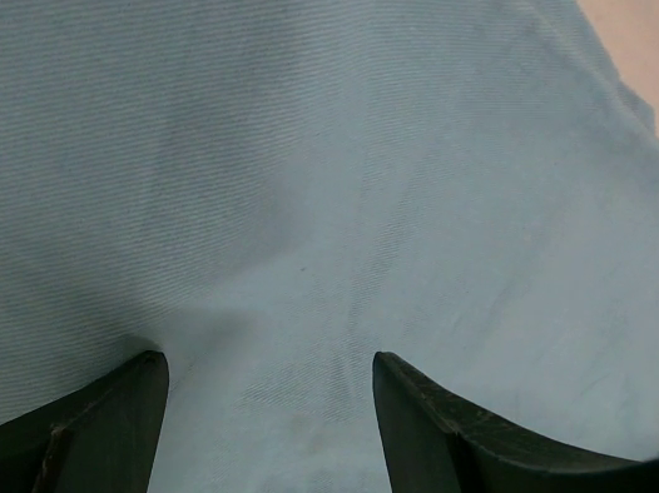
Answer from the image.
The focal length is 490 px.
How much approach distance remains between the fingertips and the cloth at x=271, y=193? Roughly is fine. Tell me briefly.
53 mm forward.
